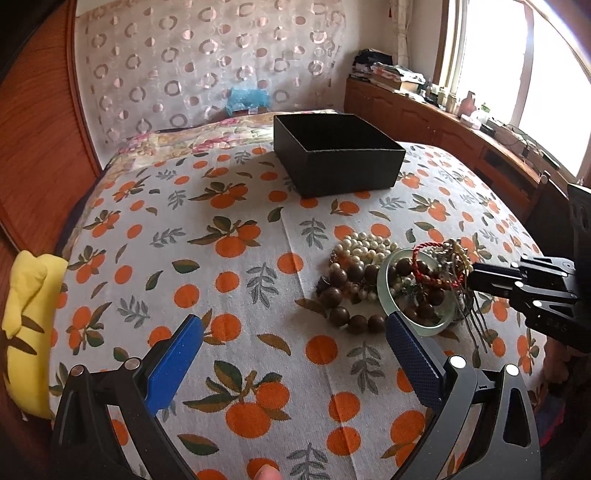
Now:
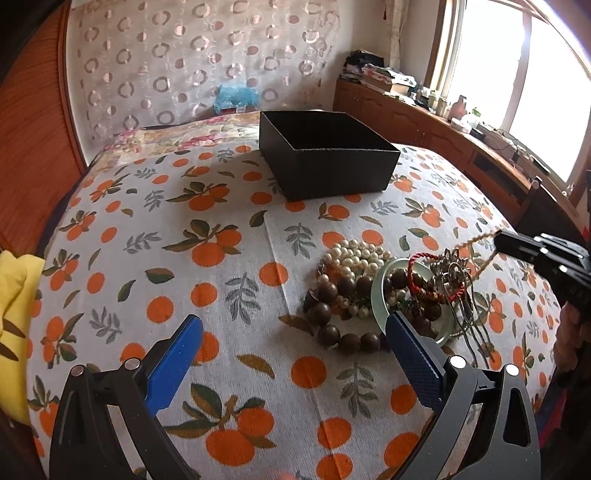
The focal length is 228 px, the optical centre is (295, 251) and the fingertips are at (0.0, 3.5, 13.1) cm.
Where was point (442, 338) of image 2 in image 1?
[444, 321]
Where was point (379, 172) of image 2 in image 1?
[387, 170]
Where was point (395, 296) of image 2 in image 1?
[400, 282]
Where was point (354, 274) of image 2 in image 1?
[362, 263]
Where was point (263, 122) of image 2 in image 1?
[277, 125]
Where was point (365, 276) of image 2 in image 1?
[373, 264]
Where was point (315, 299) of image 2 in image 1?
[327, 284]
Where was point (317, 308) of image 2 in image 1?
[328, 292]
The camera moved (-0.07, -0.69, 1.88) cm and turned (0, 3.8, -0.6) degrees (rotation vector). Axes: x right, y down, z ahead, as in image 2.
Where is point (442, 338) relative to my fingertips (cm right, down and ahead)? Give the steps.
Same point in image 1: (444, 321)
Lens distortion: too large to triangulate
Depth ≈ 12.9 cm
Right of the camera ≈ 10.5 cm
Down from the camera ≈ 6.2 cm
From the fingertips = (right, down, depth) − fingertips = (10.5, 6.2, 12.9) − (0.0, 3.5, 13.1) = (10.5, 2.7, -0.2) cm
If I closed now, would that point be between the fingertips? no
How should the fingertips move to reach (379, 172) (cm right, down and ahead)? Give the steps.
Same point in image 1: (387, 170)
Lens distortion: too large to triangulate
Depth ≈ 22.7 cm
Right of the camera ≈ 9.3 cm
Down from the camera ≈ -8.6 cm
From the fingertips = (right, down, depth) − fingertips = (9.3, -8.6, 22.7) − (0.0, 3.5, 13.1) = (9.3, -12.1, 9.6) cm
If I closed now, would that point be between the fingertips? no
